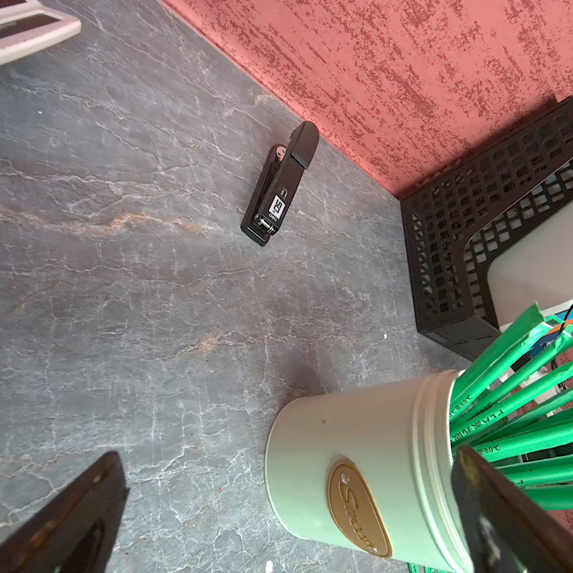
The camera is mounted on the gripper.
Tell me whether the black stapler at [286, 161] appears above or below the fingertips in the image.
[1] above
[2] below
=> [1]
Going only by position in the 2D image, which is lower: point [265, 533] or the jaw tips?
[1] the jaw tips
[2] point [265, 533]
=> [2]
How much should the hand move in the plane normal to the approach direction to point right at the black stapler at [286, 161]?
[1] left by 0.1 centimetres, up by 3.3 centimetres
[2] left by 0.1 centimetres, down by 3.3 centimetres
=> [1]
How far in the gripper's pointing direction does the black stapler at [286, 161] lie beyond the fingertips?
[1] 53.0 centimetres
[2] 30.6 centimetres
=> [2]
